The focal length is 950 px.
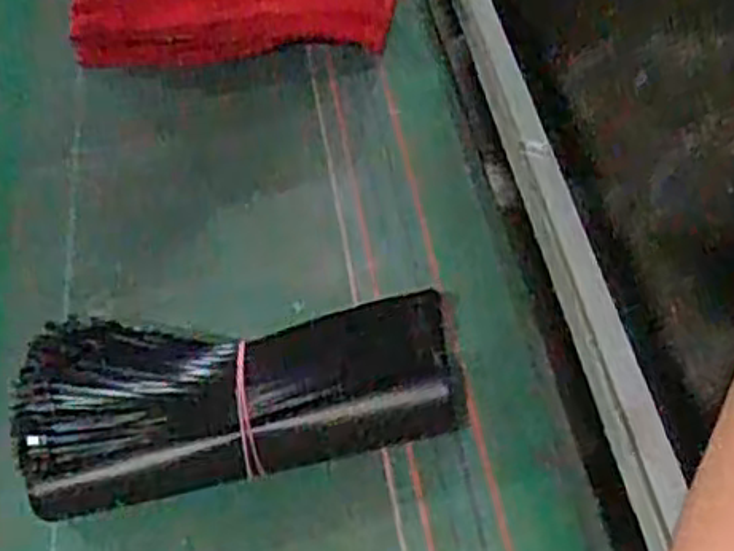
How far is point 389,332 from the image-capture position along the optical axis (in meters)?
0.62

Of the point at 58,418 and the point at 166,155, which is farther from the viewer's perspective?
the point at 166,155

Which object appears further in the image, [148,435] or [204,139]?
[204,139]

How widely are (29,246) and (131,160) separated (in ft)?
0.36

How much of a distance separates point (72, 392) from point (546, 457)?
299mm

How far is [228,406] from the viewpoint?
592 mm

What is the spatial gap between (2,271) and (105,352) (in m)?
0.15

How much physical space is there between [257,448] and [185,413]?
5.0 centimetres

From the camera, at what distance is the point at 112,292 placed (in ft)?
2.41

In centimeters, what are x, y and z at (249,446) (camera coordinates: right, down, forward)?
(-7.3, 10.7, 59.9)

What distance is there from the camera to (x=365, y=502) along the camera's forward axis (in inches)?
23.67

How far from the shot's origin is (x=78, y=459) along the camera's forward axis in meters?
0.59

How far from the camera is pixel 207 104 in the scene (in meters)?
0.63

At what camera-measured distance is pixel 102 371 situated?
59.3cm

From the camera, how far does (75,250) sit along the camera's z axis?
2.307 ft

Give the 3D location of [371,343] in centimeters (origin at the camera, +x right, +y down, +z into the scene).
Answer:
(0.3, 4.4, 61.4)

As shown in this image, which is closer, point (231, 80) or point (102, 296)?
point (231, 80)

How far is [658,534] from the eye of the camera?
0.61 meters

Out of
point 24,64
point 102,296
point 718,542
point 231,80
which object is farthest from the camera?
point 102,296

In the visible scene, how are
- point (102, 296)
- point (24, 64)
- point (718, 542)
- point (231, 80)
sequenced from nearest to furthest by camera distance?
point (718, 542) → point (24, 64) → point (231, 80) → point (102, 296)

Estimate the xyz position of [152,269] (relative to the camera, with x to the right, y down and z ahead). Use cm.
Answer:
(-16.4, -0.4, 73.4)

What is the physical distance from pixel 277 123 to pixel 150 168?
9.4 cm

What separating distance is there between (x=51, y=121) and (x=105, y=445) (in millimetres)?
207
